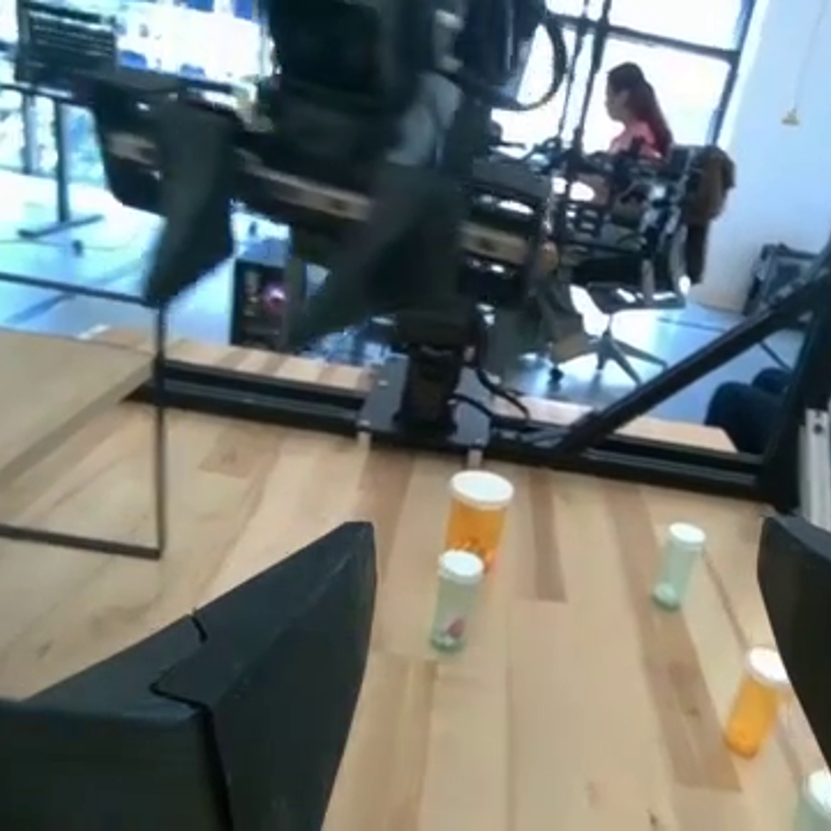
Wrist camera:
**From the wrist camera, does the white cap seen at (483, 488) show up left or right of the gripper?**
Pretty sure it's left.

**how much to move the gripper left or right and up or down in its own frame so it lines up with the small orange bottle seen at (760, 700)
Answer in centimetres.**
The alignment correction needed for the small orange bottle seen at (760, 700) in the gripper's own frame is 14.0 centimetres to the right and 24.2 centimetres down.

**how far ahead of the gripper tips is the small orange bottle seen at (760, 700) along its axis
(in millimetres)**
The small orange bottle seen at (760, 700) is 253 millimetres ahead.

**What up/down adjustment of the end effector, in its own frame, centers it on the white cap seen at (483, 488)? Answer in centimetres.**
The up/down move of the end effector in its own frame that lines it up with the white cap seen at (483, 488) is 17.4 centimetres down.

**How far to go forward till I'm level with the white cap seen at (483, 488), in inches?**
About 15.6 inches.

